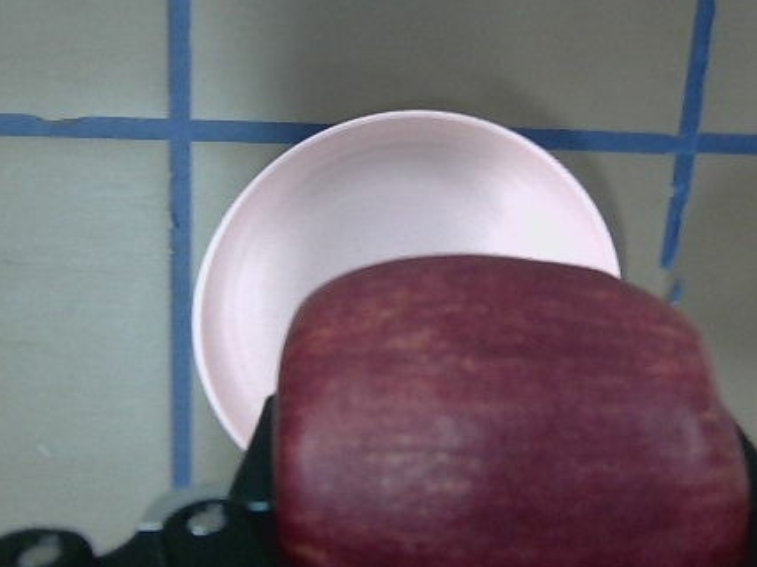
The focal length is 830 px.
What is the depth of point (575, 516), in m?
0.113
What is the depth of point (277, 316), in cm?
39.5
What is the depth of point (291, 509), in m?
0.120
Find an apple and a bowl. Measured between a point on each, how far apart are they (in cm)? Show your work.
Apple: pixel (511, 481), depth ≈ 11.4 cm
Bowl: pixel (392, 185), depth ≈ 38.7 cm
Difference across the image ≈ 6.4 cm
Depth difference = 38.7 - 11.4 = 27.3 cm
Distance = sqrt(difference across the image^2 + depth difference^2) = sqrt(6.4^2 + 27.3^2) = 28.0 cm
